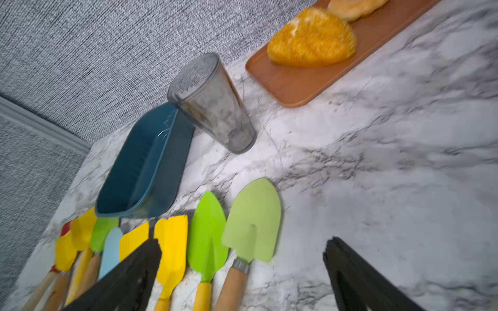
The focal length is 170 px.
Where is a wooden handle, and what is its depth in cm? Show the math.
Position in the image: (234, 285)
Endpoints: (222, 288), (242, 295)
Size in the image = √((242 − 222)² + (295 − 288)²) = 21 px
Physical size ≈ 2.4 cm
Depth = focal length × physical size ÷ size in the image = 170 × 2.4 ÷ 21 = 19.4 cm
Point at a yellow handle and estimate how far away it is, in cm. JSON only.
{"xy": [203, 296], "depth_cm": 21.0}
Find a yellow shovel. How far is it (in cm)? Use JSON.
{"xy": [170, 230], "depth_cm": 28.2}
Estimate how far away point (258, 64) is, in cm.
41.5
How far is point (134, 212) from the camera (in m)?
0.28
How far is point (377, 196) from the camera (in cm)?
18.5
